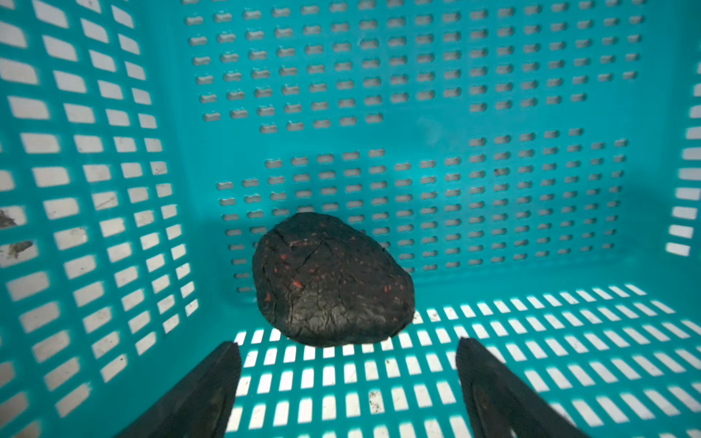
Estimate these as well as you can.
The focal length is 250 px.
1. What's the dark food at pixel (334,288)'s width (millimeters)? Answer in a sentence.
It's about 73 mm across.
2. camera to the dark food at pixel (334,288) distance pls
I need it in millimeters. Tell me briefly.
Maybe 112 mm.
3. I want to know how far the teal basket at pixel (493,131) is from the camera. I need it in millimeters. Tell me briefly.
146 mm or so.
